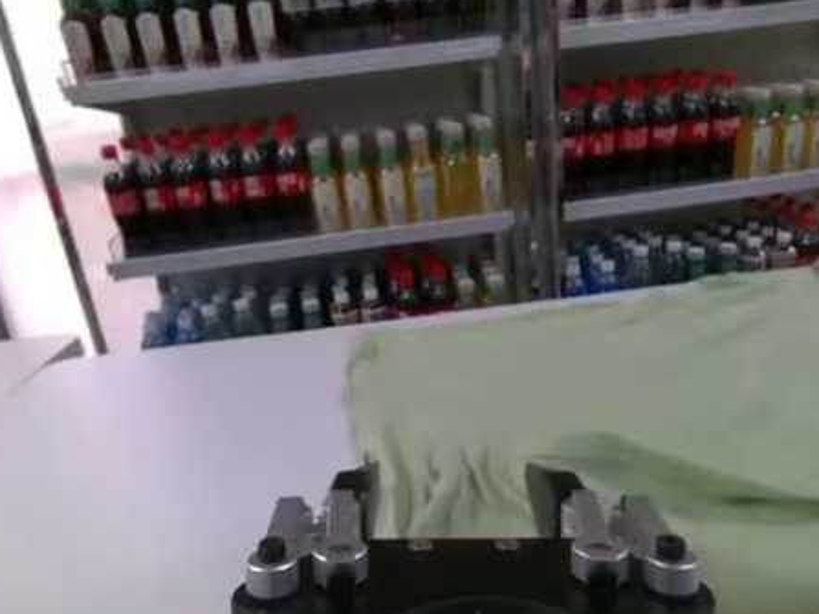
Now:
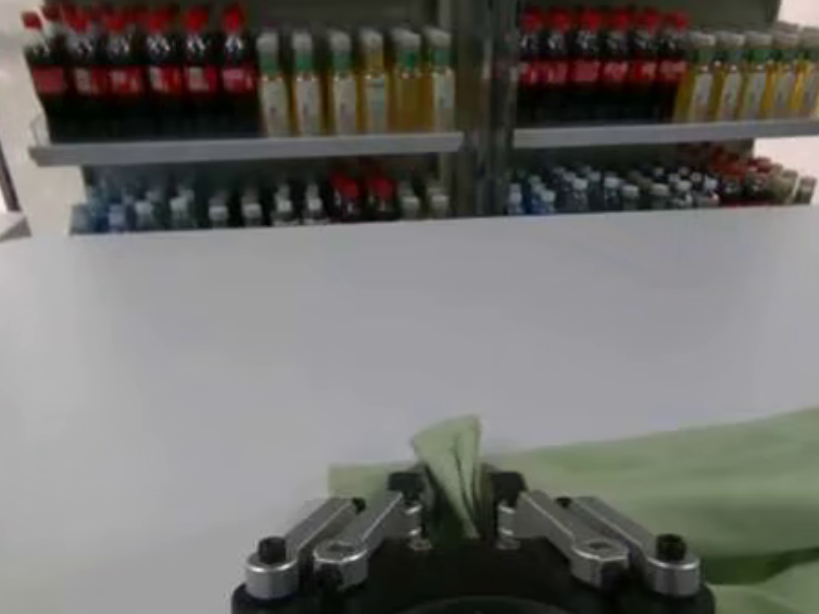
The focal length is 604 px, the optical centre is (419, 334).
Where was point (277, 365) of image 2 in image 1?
[287, 487]
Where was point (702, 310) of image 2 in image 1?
[767, 394]
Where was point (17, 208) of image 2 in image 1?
[95, 320]
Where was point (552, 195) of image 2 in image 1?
[612, 264]
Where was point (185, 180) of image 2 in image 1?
[249, 280]
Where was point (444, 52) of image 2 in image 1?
[487, 136]
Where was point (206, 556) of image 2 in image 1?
out of view
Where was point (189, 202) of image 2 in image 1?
[252, 301]
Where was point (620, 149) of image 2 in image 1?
[680, 211]
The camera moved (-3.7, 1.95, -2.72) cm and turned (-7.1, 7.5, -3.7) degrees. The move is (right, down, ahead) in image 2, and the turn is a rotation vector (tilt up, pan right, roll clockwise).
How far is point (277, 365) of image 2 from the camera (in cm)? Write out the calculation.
In image 1: (287, 487)
Lens distortion: small
Without the rotation = (287, 487) rotated by (7.1, -7.5, 3.7) degrees = (198, 402)
Shift in x = 198 - 277 = -79 px
Pixels from centre = 198 - 419 = -221 px
Depth = (focal length * move right - pixels from centre * move ahead) / shift = (604 * (-3.7) - (-221) * (-2.72)) / (-79) = (-2234.8 - 601.12) / (-79) = -2835.92 / (-79) = 35.9 cm
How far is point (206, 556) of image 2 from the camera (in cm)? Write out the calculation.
In image 1: out of view, so can't triangulate
Depth by eye: about 23.9 cm
